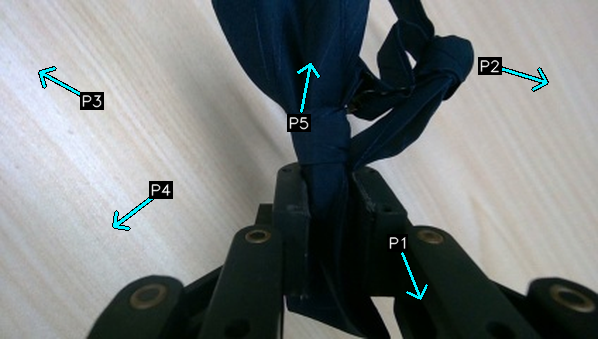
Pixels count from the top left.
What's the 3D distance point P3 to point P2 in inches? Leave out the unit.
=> 10.8
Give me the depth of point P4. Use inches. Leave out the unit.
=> 5.0
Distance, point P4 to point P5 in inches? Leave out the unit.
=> 4.2
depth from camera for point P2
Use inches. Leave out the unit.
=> 7.7
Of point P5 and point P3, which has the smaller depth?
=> point P5
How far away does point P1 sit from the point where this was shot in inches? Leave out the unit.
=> 2.5
